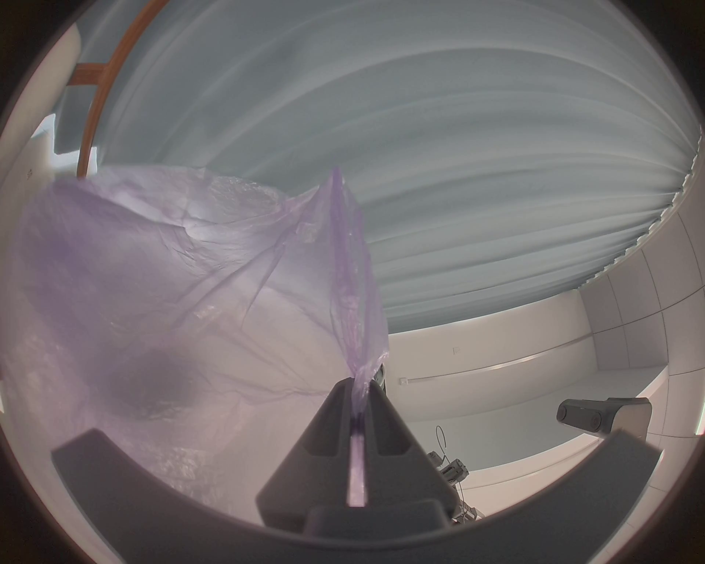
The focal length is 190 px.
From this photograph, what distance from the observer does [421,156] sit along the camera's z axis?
0.357 m

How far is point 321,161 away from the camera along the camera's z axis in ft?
1.286

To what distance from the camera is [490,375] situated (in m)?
1.601

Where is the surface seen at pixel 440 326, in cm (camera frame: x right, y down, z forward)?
(96.3, 48.7, 192.9)

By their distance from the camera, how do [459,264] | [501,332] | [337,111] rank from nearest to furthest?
[337,111], [459,264], [501,332]

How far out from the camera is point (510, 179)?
39.3cm

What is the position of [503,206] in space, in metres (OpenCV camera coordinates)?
(0.446, -0.224, 0.441)

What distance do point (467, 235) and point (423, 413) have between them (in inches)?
78.43

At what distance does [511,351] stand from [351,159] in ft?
7.549

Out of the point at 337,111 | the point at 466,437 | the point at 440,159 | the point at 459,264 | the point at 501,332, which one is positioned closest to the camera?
the point at 337,111

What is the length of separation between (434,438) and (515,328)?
1393 mm

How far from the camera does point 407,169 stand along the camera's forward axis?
1.237 feet

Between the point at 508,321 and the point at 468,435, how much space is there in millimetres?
1221

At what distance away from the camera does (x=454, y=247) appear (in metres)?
0.635

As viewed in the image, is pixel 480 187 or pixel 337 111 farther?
pixel 480 187

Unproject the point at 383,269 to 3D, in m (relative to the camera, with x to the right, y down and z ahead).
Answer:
(0.127, -0.052, 0.761)

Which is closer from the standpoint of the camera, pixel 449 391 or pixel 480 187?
pixel 480 187

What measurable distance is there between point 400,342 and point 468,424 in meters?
1.138

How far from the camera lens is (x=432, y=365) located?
1865 mm

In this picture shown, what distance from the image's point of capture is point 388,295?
3.389 ft

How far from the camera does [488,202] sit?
44.5 cm

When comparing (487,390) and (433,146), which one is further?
(487,390)

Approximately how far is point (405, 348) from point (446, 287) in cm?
126.2
